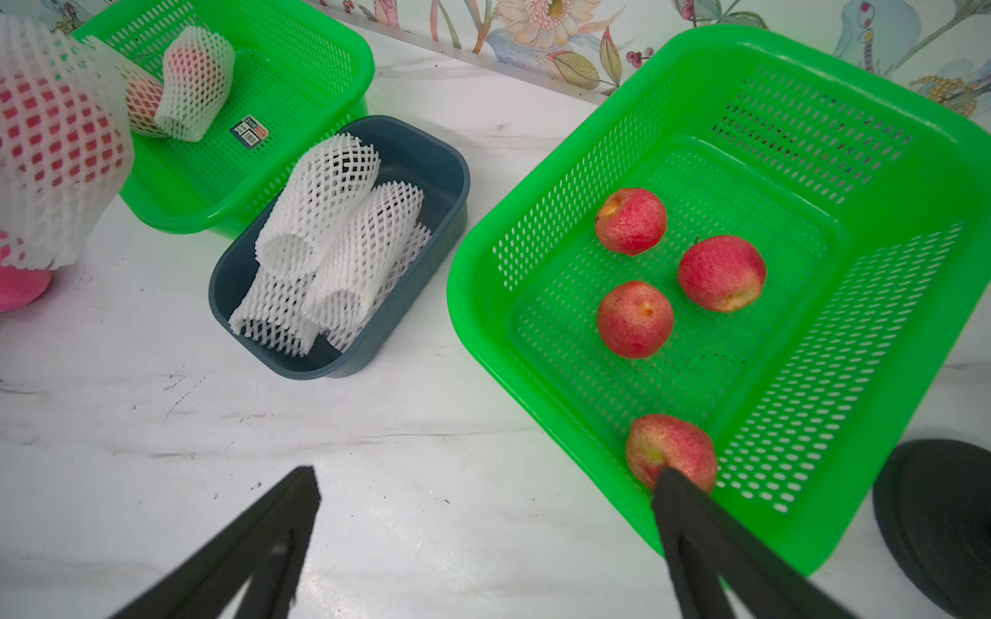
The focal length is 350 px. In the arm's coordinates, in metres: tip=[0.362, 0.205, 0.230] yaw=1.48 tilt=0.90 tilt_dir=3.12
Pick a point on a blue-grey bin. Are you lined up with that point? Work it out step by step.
Blue-grey bin: at (429, 156)
Going straight down, the gripper lands at: (507, 478)
Error right in the image ≈ -0.075 m
Error up in the image ≈ 0.284 m
Image right, in the arm's axes = (cos(yaw), sin(yaw)) = (cos(1.48), sin(1.48)) = (0.091, 0.996)
Image up, in the arm's axes = (-sin(yaw), cos(yaw)) = (-0.996, 0.091)
Move = error right × image right + error up × image up = -0.075 × (0.091, 0.996) + 0.284 × (-0.996, 0.091) = (-0.290, -0.049) m
Goal = tip + move = (0.362, 0.205) + (-0.290, -0.049) = (0.072, 0.156) m
Length of the move = √((-0.290)² + (-0.049)²) = 0.294 m
Lined up (within 0.02 m)? 0.294 ≥ 0.02, so no
